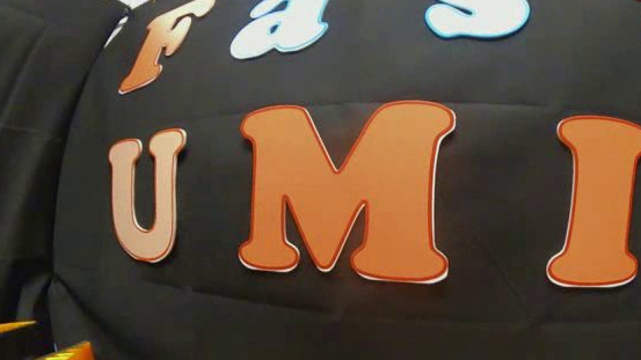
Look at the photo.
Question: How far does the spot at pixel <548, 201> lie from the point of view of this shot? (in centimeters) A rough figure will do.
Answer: Around 48 centimeters.

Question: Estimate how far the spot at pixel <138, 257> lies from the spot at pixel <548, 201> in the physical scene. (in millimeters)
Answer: Around 853 millimeters.

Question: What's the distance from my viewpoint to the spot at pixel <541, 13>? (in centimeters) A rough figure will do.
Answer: Around 52 centimeters.

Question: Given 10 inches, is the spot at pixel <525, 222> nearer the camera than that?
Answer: No.

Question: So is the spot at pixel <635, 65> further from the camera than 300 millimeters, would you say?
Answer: Yes.

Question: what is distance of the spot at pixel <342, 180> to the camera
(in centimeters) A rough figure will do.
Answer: Around 61 centimeters.

